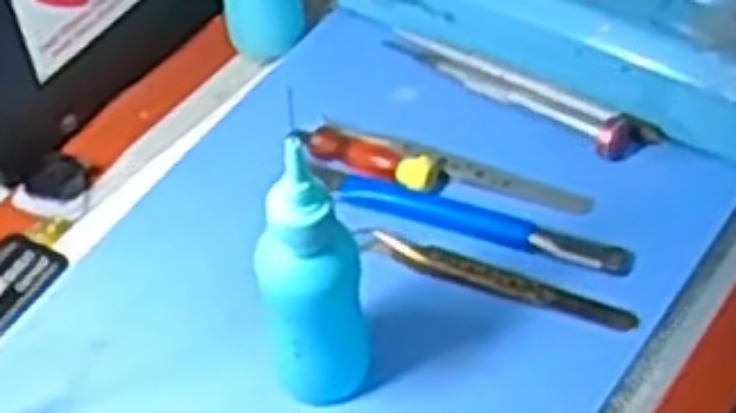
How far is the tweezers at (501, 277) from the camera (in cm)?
54.7
